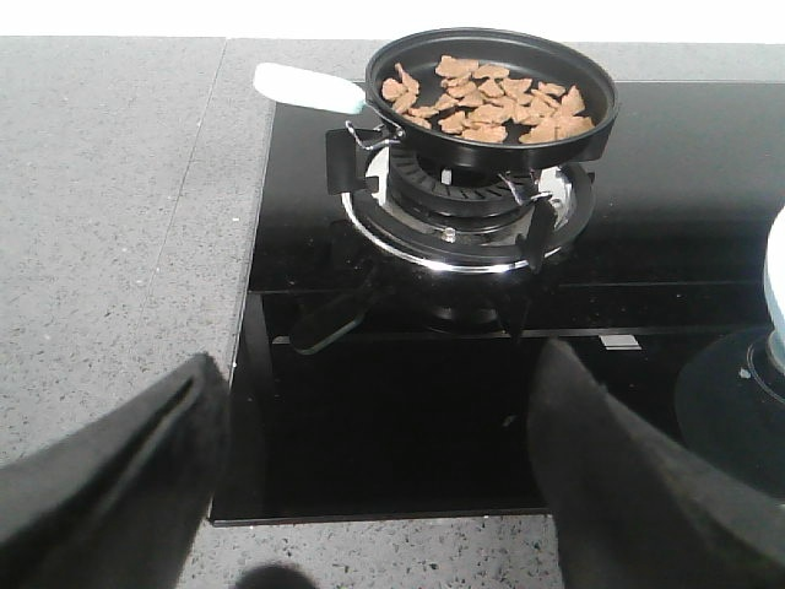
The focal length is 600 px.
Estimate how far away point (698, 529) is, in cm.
7.1
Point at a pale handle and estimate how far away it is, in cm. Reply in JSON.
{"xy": [287, 85], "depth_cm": 32.2}
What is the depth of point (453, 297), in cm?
37.5
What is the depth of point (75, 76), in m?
0.562
